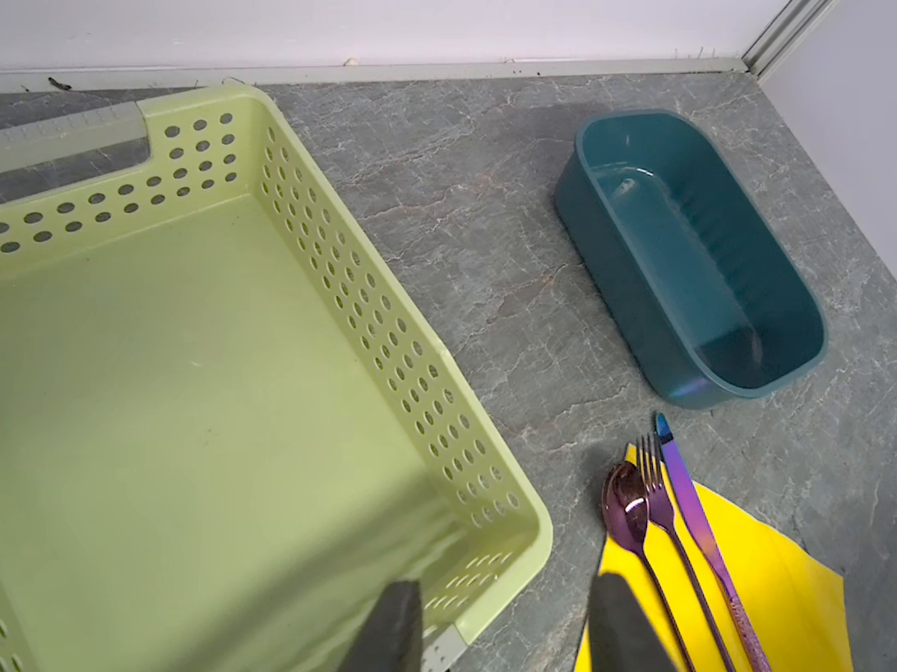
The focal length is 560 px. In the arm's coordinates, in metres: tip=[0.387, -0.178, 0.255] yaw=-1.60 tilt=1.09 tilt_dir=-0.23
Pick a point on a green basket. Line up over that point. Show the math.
Green basket: at (149, 425)
Spot straight below the gripper: (323, 667)
Gap right in the picture ≈ -0.108 m
Gap up in the picture ≈ 0.103 m
Picture right, in the arm's axes = (cos(yaw), sin(yaw)) = (cos(-1.60), sin(-1.60)) = (-0.029, -1.000)
Picture up, in the arm's axes = (-sin(yaw), cos(yaw)) = (1.000, -0.029)
Move = gap right · picture right + gap up · picture up = -0.108 · (-0.029, -1.000) + 0.103 · (1.000, -0.029) = (0.106, 0.105) m
Goal = tip + move = (0.387, -0.178) + (0.106, 0.105) = (0.493, -0.073) m
Distance to move = √(0.106² + 0.105²) = 0.149 m
Lined up to begin with (within 0.02 m)? 0.149 ≥ 0.02, so no
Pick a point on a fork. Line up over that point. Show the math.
Fork: at (647, 445)
Spot straight below the gripper: (323, 667)
Gap right in the picture ≈ 0.214 m
Gap up in the picture ≈ 0.133 m
Picture right, in the arm's axes = (cos(yaw), sin(yaw)) = (cos(-1.60), sin(-1.60)) = (-0.029, -1.000)
Picture up, in the arm's axes = (-sin(yaw), cos(yaw)) = (1.000, -0.029)
Move = gap right · picture right + gap up · picture up = 0.214 · (-0.029, -1.000) + 0.133 · (1.000, -0.029) = (0.127, -0.218) m
Goal = tip + move = (0.387, -0.178) + (0.127, -0.218) = (0.514, -0.396) m
Distance to move = √(0.127² + (-0.218)²) = 0.252 m
Lined up to begin with (within 0.02 m)? 0.252 ≥ 0.02, so no
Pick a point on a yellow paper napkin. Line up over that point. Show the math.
Yellow paper napkin: at (790, 589)
Spot straight below the gripper: (323, 667)
Gap right in the picture ≈ 0.323 m
Gap up in the picture ≈ 0.047 m
Picture right, in the arm's axes = (cos(yaw), sin(yaw)) = (cos(-1.60), sin(-1.60)) = (-0.029, -1.000)
Picture up, in the arm's axes = (-sin(yaw), cos(yaw)) = (1.000, -0.029)
Move = gap right · picture right + gap up · picture up = 0.323 · (-0.029, -1.000) + 0.047 · (1.000, -0.029) = (0.038, -0.324) m
Goal = tip + move = (0.387, -0.178) + (0.038, -0.324) = (0.425, -0.502) m
Distance to move = √(0.038² + (-0.324)²) = 0.326 m
Lined up to begin with (within 0.02 m)? 0.326 ≥ 0.02, so no
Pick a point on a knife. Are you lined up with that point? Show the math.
Knife: at (691, 511)
Spot straight below the gripper: (323, 667)
Gap right in the picture ≈ 0.241 m
Gap up in the picture ≈ 0.090 m
Picture right, in the arm's axes = (cos(yaw), sin(yaw)) = (cos(-1.60), sin(-1.60)) = (-0.029, -1.000)
Picture up, in the arm's axes = (-sin(yaw), cos(yaw)) = (1.000, -0.029)
Move = gap right · picture right + gap up · picture up = 0.241 · (-0.029, -1.000) + 0.090 · (1.000, -0.029) = (0.083, -0.244) m
Goal = tip + move = (0.387, -0.178) + (0.083, -0.244) = (0.470, -0.422) m
Distance to move = √(0.083² + (-0.244)²) = 0.258 m
Lined up (within 0.02 m)? 0.258 ≥ 0.02, so no
